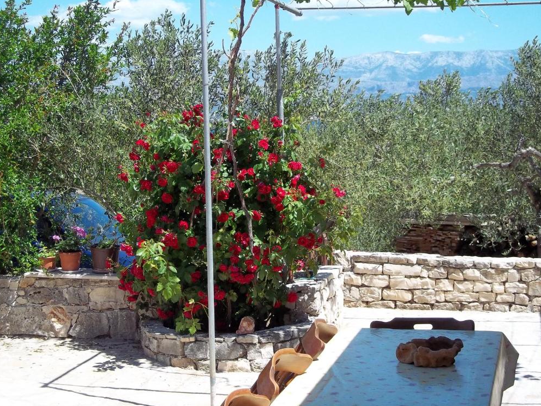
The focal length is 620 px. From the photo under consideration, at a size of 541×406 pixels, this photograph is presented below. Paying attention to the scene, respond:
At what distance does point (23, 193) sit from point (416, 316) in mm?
4683

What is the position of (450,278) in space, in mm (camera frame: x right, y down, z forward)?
(2224, 935, 7684)

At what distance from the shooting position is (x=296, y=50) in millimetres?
7580

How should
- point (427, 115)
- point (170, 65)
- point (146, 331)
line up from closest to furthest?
point (146, 331) < point (170, 65) < point (427, 115)

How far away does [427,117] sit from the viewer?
10.6m

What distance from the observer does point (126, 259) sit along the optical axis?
24.2ft

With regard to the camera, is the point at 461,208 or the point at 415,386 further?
the point at 461,208

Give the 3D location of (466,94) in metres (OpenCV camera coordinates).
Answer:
(3.87, -2.14, 12.24)

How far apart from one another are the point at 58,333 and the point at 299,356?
4576 millimetres

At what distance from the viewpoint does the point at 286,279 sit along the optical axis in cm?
611

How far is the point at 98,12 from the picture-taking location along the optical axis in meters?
7.51

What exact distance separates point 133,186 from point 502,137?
5.95 m

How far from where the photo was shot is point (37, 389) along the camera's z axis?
526cm

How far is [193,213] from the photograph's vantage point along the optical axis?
227 inches

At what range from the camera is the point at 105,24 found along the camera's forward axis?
24.8 feet

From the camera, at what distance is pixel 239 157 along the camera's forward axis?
5918mm

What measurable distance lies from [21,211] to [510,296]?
19.1ft

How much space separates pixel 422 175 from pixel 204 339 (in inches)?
181

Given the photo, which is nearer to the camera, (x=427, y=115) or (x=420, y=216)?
(x=420, y=216)

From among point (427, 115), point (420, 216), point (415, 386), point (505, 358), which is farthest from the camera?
point (427, 115)

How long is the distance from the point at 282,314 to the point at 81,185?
104 inches

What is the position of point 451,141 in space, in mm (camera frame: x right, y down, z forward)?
(2838, -960, 9708)

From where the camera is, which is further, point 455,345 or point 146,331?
point 146,331
